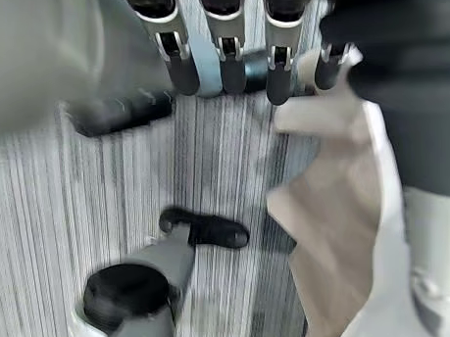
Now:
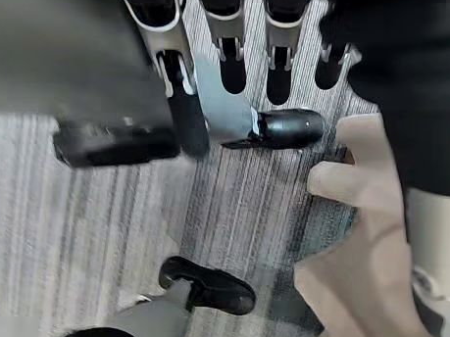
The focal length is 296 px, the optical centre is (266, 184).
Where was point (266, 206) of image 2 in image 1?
[246, 149]
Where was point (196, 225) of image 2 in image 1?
[184, 175]
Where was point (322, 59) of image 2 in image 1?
on the gripper
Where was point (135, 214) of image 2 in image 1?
[126, 170]
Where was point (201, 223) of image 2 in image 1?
[189, 172]
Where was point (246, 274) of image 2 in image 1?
[237, 214]
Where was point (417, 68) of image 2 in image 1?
on the gripper
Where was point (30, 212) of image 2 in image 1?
[28, 180]
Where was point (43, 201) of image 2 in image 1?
[38, 169]
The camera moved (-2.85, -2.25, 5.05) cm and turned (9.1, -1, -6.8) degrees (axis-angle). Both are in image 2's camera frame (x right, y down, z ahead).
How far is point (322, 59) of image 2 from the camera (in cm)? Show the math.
Match in image 1: it moves with the camera, so can't triangulate
Depth ≈ 16.1 cm
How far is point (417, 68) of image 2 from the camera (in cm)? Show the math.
Match in image 1: it moves with the camera, so can't triangulate
Depth ≈ 5.7 cm
